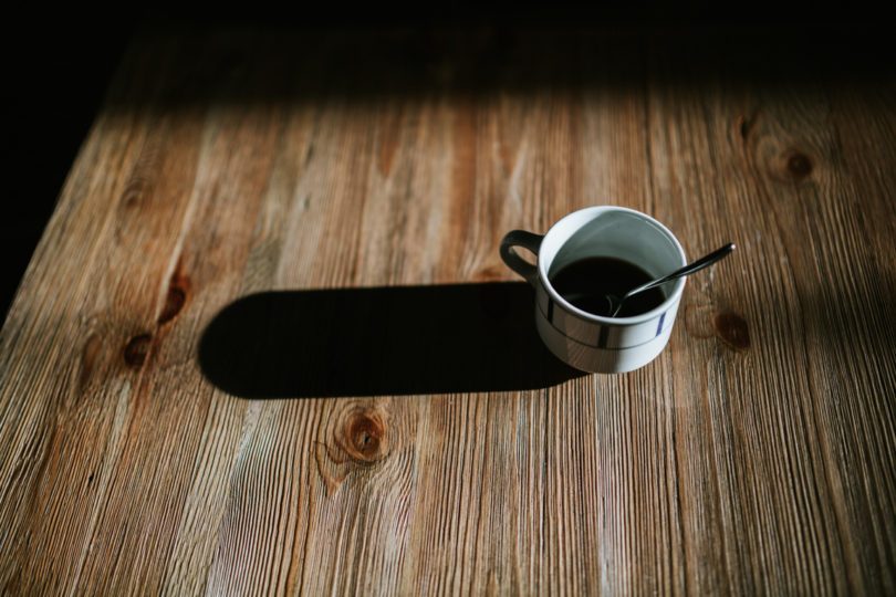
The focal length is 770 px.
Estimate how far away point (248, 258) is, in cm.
55.9
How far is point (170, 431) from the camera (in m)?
0.492
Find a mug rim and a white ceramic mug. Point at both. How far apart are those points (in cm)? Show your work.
Mug rim: at (615, 320), depth ~ 41.1 cm
White ceramic mug: at (579, 323), depth ~ 42.3 cm
Gap in the image plane ~ 1.8 cm
Depth gap = 42.3 - 41.1 = 1.2 cm
Straight-line distance = sqrt(gap in the image plane**2 + depth gap**2) = sqrt(1.8**2 + 1.2**2) = 2.2 cm
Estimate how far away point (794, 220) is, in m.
0.538
